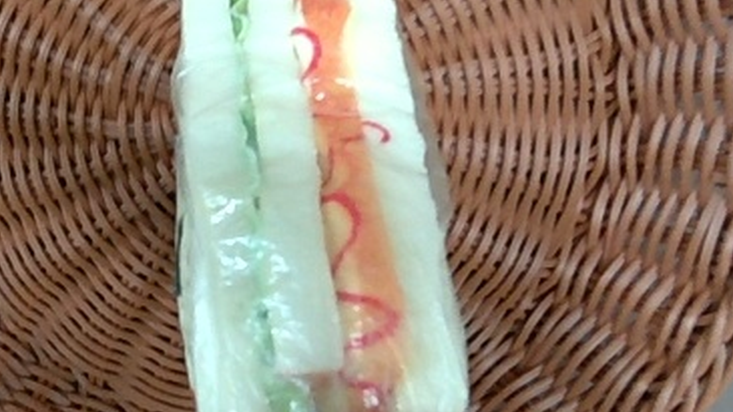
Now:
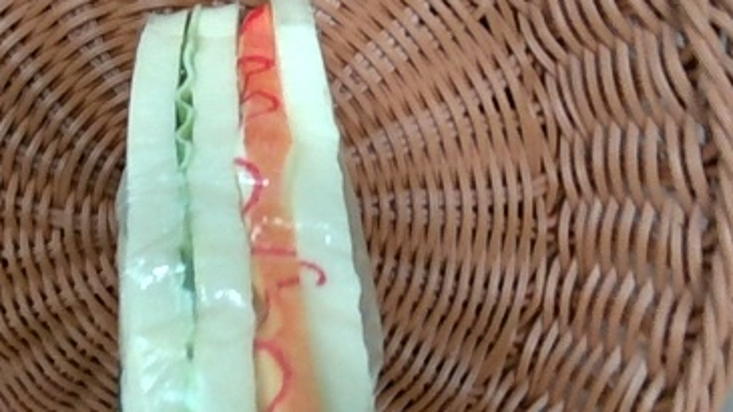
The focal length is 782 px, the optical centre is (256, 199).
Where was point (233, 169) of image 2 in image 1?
[291, 39]
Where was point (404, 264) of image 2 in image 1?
[463, 139]
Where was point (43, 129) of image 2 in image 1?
[87, 40]
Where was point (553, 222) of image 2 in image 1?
[610, 79]
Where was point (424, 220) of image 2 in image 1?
[479, 91]
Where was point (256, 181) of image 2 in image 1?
[314, 48]
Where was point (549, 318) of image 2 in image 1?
[616, 179]
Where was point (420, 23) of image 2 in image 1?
out of view
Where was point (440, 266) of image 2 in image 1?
[500, 137]
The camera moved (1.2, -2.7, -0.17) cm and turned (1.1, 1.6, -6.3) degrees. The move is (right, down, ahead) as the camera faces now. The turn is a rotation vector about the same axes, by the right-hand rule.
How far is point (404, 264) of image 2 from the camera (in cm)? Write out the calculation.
Match in image 1: (463, 139)
Lens distortion: small
With the camera's turn undone = (463, 139) rotated by (-1.1, -1.6, 6.3) degrees = (444, 176)
Shift in y = 176 − 264 = -88 px
Pixels from centre = 176 − 199 = -23 px
Depth = (focal length × move down − pixels from centre × move ahead) / shift = (782 × (-2.7) − (-23) × (-0.17)) / (-88) = (-2111.4 − 3.91) / (-88) = -2115.31 / (-88) = 24.0 cm
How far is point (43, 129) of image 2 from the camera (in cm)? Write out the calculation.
Match in image 1: (87, 40)
Lens distortion: small
With the camera's turn undone = (87, 40) rotated by (-1.1, -1.6, 6.3) degrees = (82, 36)
Shift in y = 36 − 129 = -93 px
Pixels from centre = 36 − 199 = -163 px
Depth = (focal length × move down − pixels from centre × move ahead) / shift = (782 × (-2.7) − (-163) × (-0.17)) / (-93) = (-2111.4 − 27.71) / (-93) = -2139.11 / (-93) = 23.0 cm
